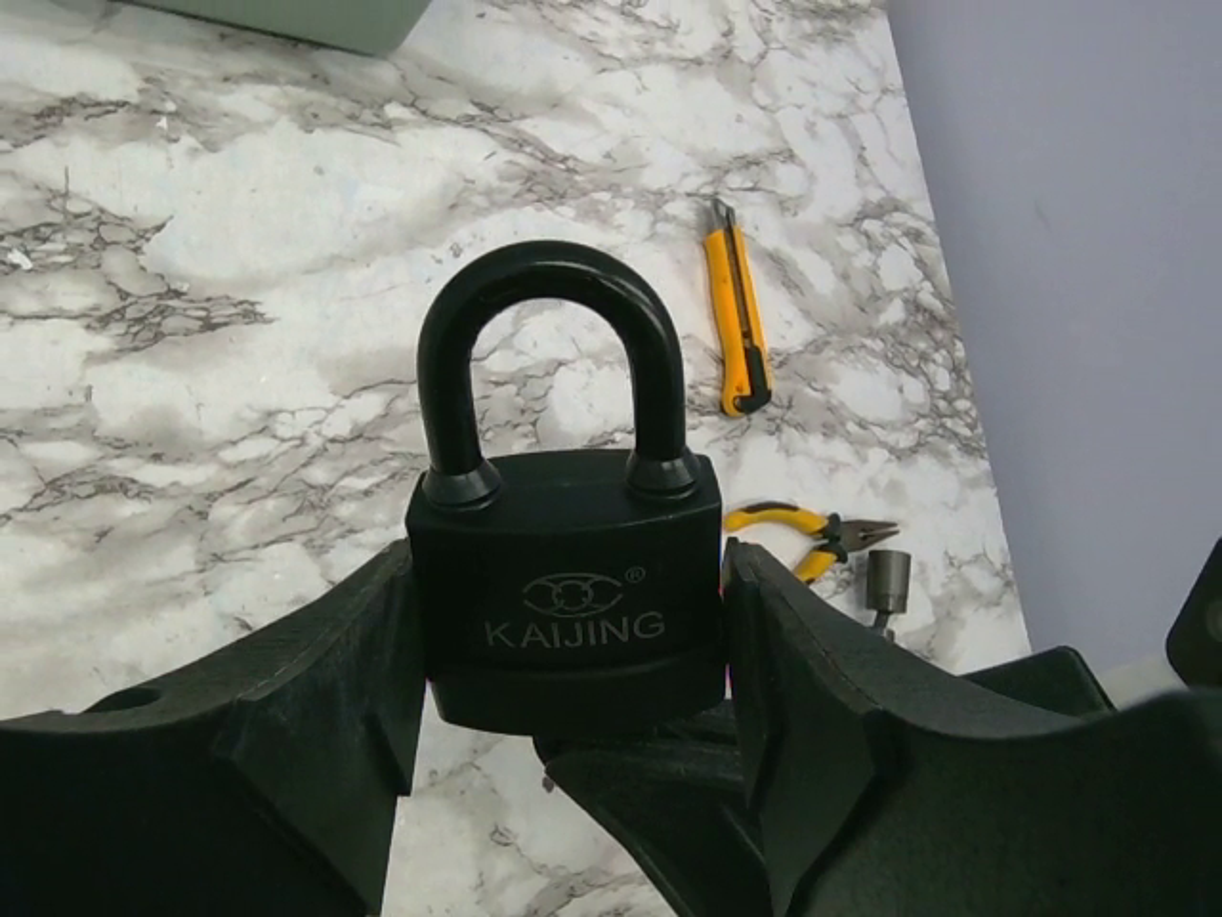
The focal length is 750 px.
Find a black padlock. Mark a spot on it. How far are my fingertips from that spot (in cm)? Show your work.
Where the fingertips would meet: pixel (583, 563), depth ~ 14.9 cm
Black padlock: pixel (566, 564), depth ~ 12.2 cm
Forward = object depth - fingertip depth = 12.2 - 14.9 = -2.7 cm
Right of the fingertips ~ -0.2 cm
Down from the fingertips ~ -0.3 cm
Distance = sqrt(forward**2 + right**2 + down**2) = sqrt((-2.7)**2 + (-0.2)**2 + (-0.3)**2) = 2.7 cm
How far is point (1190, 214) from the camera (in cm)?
52.8
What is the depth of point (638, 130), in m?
0.483
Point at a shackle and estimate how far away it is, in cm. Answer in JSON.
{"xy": [510, 276], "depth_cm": 10.9}
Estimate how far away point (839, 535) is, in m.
0.497
